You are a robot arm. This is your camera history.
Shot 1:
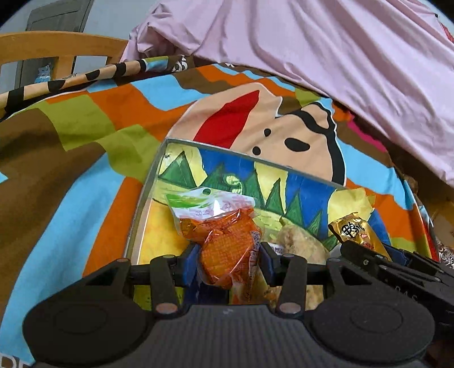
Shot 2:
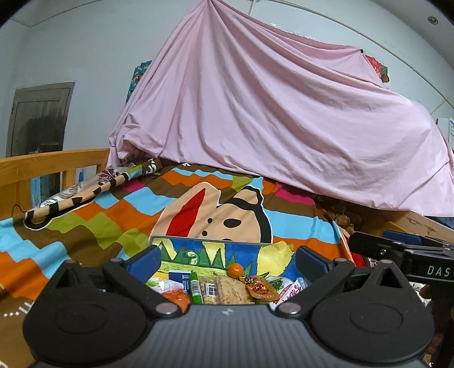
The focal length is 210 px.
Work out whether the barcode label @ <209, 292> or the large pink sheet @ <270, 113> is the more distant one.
the large pink sheet
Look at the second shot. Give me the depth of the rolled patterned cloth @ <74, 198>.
38.7 centimeters
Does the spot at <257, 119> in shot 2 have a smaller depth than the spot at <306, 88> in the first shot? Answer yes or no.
no
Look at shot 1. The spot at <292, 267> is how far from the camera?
8.8 centimeters
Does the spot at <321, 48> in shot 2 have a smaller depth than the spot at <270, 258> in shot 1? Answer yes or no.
no
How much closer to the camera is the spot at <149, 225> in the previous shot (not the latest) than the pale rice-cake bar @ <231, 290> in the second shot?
16.1 centimeters
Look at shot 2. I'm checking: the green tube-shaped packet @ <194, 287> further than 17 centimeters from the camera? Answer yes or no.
yes
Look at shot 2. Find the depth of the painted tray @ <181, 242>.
45.3 centimeters
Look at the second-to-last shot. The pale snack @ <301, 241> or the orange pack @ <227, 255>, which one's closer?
the orange pack
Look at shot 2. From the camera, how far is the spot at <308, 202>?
67.3 centimeters
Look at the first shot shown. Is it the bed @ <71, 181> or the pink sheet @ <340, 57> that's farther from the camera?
the pink sheet
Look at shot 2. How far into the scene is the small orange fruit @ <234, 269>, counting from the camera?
42.2 centimeters
